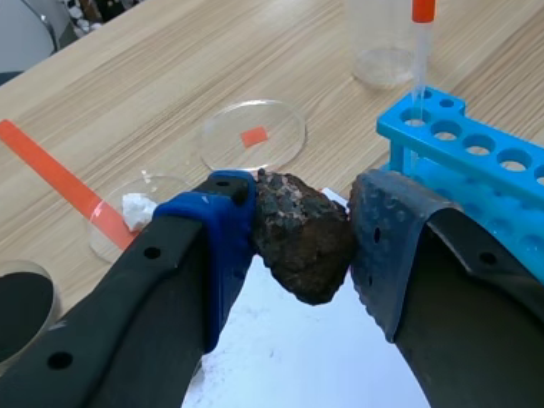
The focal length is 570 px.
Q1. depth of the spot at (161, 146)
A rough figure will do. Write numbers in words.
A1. Forty-nine centimetres

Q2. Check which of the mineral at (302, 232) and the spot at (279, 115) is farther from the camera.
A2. The spot at (279, 115)

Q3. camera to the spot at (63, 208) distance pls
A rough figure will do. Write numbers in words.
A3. Forty-five centimetres

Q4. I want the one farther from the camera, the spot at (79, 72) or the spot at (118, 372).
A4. The spot at (79, 72)

